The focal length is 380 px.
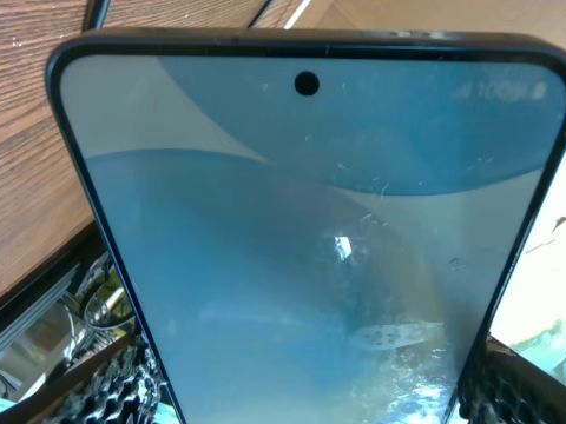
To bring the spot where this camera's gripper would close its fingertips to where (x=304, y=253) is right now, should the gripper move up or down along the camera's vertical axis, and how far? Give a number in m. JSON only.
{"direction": "up", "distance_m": 0.026}

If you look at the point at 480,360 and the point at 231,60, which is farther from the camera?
the point at 480,360

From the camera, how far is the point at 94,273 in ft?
1.290

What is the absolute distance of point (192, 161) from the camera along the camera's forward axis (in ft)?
0.203

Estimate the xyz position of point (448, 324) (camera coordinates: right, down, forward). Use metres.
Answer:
(0.034, 0.023, 0.075)

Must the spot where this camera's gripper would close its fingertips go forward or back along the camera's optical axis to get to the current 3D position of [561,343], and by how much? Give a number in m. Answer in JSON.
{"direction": "forward", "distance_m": 1.003}

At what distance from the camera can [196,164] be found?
62mm

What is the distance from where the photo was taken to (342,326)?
0.255 feet

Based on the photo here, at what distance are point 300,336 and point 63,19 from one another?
13.8 centimetres

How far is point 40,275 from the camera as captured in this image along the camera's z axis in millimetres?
323

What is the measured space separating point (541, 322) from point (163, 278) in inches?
51.80

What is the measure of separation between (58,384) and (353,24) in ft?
2.702

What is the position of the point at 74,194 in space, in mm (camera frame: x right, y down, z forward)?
(-144, -12, 279)

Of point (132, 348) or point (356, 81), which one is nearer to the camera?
point (356, 81)

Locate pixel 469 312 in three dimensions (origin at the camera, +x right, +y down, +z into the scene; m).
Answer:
(0.037, 0.020, 0.072)

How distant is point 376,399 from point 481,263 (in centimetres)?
4.7

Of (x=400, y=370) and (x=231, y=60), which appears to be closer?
(x=231, y=60)

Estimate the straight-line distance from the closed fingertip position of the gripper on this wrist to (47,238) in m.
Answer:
0.269

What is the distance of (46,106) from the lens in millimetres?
171

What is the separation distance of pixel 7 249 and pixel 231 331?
0.744 feet

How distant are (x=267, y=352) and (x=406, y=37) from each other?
2.65 inches

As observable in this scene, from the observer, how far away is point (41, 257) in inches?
12.33

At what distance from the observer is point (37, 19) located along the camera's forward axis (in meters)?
0.131

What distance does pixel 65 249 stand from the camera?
34.2cm

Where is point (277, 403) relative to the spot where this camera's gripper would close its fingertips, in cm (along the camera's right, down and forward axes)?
(-0.9, 1.4, 0.1)
